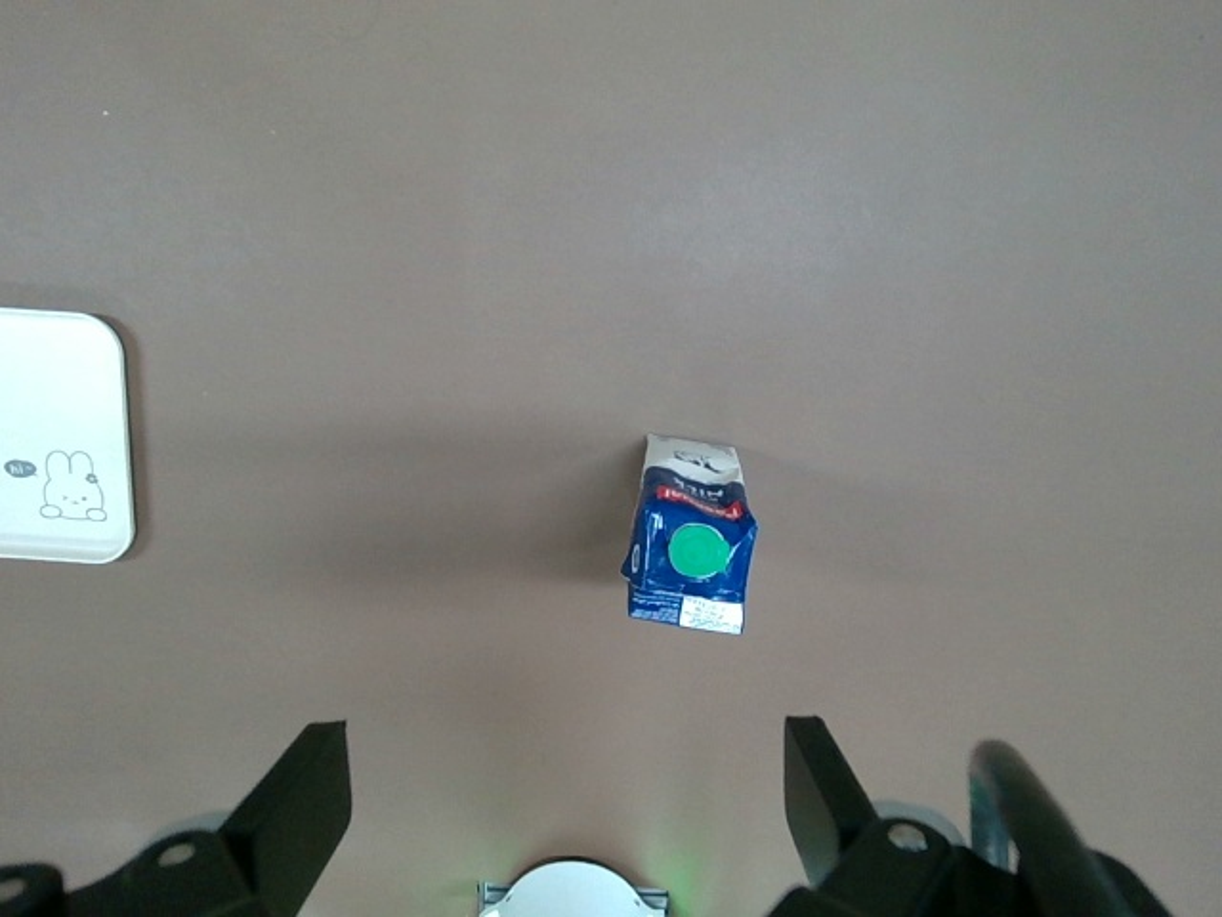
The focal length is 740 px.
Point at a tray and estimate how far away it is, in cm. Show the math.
Position in the image: (60, 438)
Opposite edges: (67, 312), (67, 562)
Size in the image = 562 − 312 = 250 px
Physical size ≈ 22.4 cm
Depth = focal length × physical size ÷ size in the image = 740 × 22.4 ÷ 250 = 66.3 cm
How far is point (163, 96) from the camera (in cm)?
58.3
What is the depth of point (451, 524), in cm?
64.8
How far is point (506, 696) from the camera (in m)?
0.680
